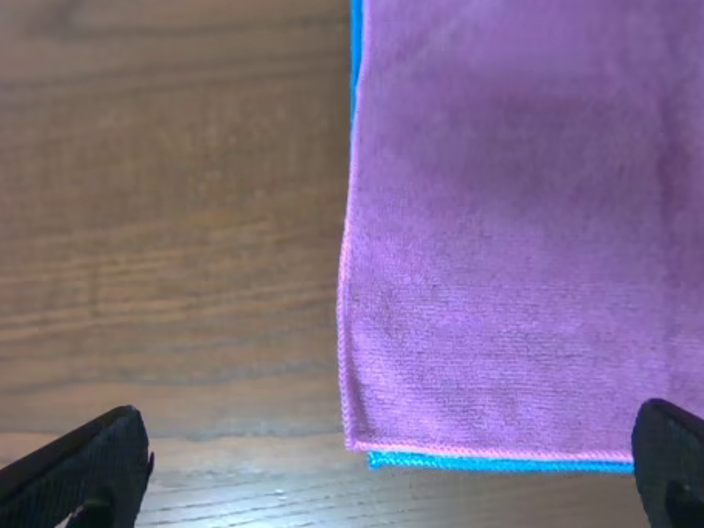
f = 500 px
Tell me if the spot at pixel [82, 465] is farther away than the spot at pixel [175, 412]. Return a boolean.

False

the camera and the spot at pixel [456, 139] less than 10 cm apart? Return a boolean.

False

I'd like the distance from the camera to the spot at pixel [218, 281]. In centimeters, please. No need to be exact.

Around 24 cm

How far away from the viewer does the spot at pixel [295, 439] sit? In centimeters, please. No need to be exact.

Around 23 cm

What is the direct line distance between the spot at pixel [175, 412] and the spot at pixel [456, 139]? In centimeters, please. No need to be exact.

Around 18 cm

